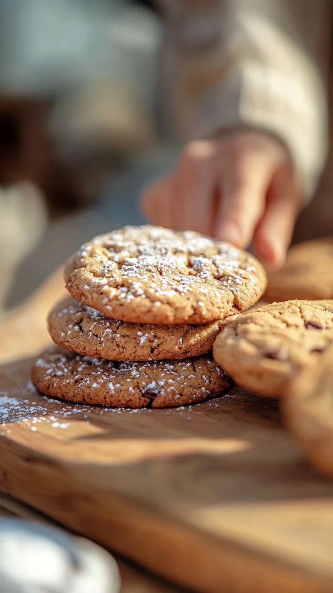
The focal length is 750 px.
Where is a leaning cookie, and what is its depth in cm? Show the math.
Position in the image: (164, 277)
Opposite edges: (66, 270), (266, 282)
Span in pixels = √((266 − 66)² + (282 − 270)²) = 200 px
Real span ≈ 8.4 cm
Depth = focal length × real span / span in pixels = 750 × 8.4 / 200 = 31.5 cm
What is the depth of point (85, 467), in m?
0.253
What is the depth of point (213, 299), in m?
0.303
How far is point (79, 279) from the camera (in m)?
0.309
